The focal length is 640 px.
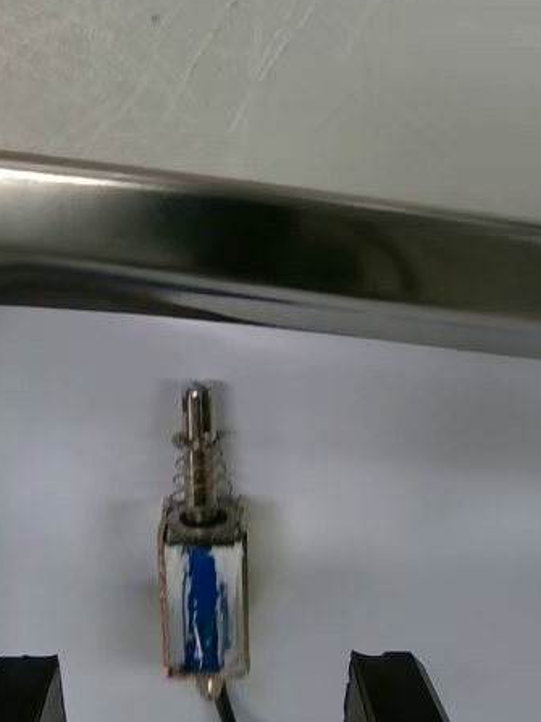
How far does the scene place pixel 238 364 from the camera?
110mm

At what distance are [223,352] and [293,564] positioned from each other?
0.046m

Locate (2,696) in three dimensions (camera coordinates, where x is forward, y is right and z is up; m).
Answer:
(0.087, -0.039, -0.049)

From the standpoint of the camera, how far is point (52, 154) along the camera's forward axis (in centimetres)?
9.9

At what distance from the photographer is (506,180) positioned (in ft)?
0.354

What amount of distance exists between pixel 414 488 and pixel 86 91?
0.090 m

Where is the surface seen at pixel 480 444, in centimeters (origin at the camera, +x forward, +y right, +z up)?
(12.1, 3.8, -1.6)

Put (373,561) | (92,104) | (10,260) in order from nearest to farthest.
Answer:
(10,260) < (92,104) < (373,561)

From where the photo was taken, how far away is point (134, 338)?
4.20 inches

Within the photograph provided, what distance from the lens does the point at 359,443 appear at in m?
0.118

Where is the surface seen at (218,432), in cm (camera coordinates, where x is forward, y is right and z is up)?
(11.3, -0.9, -1.3)

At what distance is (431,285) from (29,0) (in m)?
0.072

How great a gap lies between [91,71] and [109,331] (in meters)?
0.041

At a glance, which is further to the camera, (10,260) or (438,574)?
(438,574)

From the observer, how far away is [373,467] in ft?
0.393

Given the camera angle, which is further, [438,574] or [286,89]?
[438,574]

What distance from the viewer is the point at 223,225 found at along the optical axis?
0.075 metres

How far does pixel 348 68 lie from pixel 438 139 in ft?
0.060

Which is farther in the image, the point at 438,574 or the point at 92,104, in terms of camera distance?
the point at 438,574

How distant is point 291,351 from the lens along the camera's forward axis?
4.36 inches

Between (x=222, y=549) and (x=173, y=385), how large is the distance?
0.029 m

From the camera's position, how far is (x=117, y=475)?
114 mm

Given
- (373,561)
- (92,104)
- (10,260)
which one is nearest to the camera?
(10,260)
